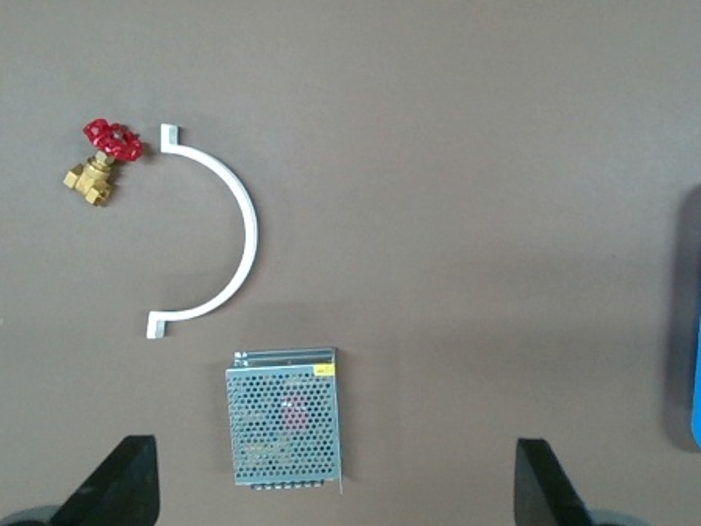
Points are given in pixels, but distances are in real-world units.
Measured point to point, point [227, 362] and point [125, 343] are 3.9 in apart.
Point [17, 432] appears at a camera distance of 23.9 in.
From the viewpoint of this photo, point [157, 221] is 22.9 in away.
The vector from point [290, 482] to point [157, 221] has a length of 10.8 in.
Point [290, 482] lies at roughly 22.5 in from the camera.
